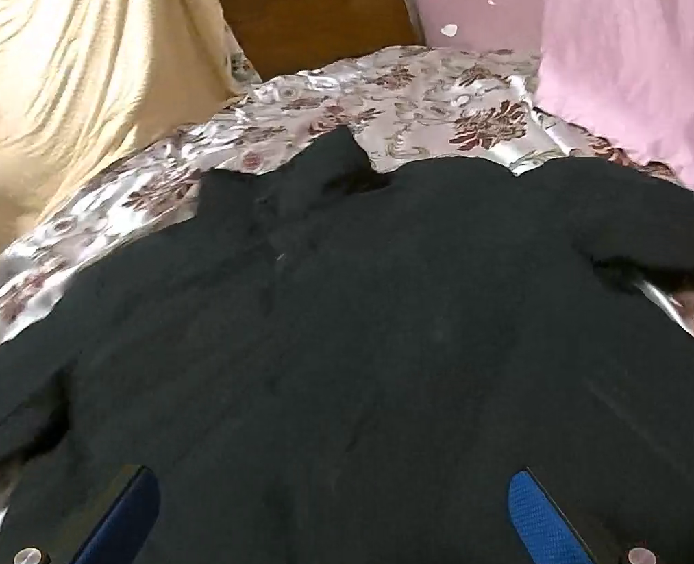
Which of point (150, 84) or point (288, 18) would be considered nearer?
point (150, 84)

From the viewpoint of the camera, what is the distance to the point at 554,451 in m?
0.170

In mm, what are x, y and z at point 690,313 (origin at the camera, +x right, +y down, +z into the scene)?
(253, 11, 235)

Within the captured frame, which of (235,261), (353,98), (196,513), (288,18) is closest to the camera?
(196,513)

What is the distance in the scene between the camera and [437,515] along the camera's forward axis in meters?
0.165

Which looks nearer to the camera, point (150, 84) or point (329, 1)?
point (150, 84)

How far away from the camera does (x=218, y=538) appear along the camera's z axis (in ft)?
0.559

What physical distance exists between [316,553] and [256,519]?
0.037 meters

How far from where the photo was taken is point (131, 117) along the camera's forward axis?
1005 millimetres

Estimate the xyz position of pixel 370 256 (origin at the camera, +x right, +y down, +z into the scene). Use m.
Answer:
(0.020, -0.021, 0.352)

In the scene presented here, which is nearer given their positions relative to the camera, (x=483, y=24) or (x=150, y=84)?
(x=150, y=84)

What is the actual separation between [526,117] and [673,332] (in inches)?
17.81

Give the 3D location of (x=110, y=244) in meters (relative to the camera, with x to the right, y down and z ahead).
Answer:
(-0.342, -0.065, 0.547)

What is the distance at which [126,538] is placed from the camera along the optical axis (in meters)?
0.075

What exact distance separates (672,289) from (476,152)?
0.361m

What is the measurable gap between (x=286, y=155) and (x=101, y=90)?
2.570ft

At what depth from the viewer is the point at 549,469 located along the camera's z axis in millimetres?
163

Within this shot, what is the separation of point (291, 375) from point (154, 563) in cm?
14.2

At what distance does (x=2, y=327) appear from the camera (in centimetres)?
41.2

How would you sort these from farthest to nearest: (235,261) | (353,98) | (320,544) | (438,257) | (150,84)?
(150,84)
(353,98)
(235,261)
(438,257)
(320,544)

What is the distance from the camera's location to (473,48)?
51.69 inches

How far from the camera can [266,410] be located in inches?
9.43

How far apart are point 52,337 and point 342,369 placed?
0.296 m
